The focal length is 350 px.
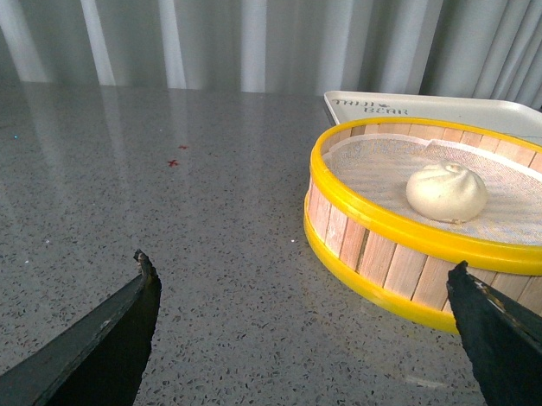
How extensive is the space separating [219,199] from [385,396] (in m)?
0.225

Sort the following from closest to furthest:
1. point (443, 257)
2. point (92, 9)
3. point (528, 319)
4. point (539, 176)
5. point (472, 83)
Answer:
point (528, 319) < point (443, 257) < point (539, 176) < point (92, 9) < point (472, 83)

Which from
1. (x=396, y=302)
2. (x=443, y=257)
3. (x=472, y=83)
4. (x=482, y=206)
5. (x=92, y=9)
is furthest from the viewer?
(x=472, y=83)

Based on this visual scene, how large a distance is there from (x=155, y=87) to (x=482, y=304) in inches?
28.84

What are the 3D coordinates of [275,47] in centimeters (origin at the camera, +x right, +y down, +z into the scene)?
(0.8, -29.7, 66.2)

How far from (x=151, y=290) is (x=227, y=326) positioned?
0.438 ft

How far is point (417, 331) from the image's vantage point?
0.217m

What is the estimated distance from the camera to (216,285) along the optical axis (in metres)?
0.242

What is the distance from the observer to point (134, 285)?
8.7 centimetres

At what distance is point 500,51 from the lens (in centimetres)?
66.9

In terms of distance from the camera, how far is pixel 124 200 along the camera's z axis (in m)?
0.331

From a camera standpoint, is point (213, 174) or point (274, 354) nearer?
point (274, 354)

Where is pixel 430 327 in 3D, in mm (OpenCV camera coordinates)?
(102, 80, 218)

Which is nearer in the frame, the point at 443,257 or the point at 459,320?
the point at 459,320

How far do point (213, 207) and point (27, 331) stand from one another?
6.73 inches

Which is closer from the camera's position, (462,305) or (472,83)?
(462,305)

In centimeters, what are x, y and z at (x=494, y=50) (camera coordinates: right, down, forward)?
(43.7, -29.8, 67.2)

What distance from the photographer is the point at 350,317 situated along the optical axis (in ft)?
0.736

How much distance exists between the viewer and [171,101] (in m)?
0.628

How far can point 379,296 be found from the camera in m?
0.227

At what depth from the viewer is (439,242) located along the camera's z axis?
0.628 feet

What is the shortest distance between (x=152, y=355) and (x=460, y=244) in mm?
183

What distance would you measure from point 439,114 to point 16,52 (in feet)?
2.660
